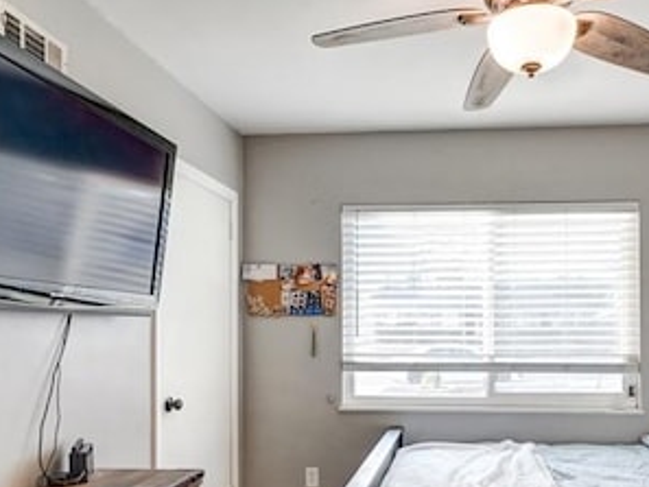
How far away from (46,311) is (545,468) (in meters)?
2.12

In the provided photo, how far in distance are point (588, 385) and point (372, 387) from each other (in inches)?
52.7

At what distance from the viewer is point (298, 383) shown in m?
3.90

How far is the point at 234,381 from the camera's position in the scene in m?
3.85

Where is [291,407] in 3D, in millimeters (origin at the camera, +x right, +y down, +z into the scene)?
(-188, 1041, 3896)

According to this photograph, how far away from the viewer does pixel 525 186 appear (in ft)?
12.1

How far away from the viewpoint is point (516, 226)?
368 centimetres

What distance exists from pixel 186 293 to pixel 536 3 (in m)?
2.22

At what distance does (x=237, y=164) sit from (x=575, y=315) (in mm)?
2281

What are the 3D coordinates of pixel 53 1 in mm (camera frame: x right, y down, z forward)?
(-900, -813, 2464)

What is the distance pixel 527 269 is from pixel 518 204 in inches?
15.8

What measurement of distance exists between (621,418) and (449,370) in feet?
3.52

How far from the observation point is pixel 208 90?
346 cm

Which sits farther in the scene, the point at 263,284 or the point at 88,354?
the point at 263,284

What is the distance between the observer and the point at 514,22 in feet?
5.65

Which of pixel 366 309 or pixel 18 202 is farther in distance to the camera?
pixel 366 309

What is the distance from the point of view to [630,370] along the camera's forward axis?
3.40 meters

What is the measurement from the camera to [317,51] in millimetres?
2896

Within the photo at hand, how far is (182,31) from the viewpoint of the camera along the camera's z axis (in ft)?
9.26

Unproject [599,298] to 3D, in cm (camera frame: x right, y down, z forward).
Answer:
(166, 33, 351)

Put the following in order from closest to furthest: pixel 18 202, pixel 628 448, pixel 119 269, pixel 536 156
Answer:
pixel 18 202 → pixel 119 269 → pixel 628 448 → pixel 536 156

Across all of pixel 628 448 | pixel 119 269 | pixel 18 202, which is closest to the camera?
pixel 18 202
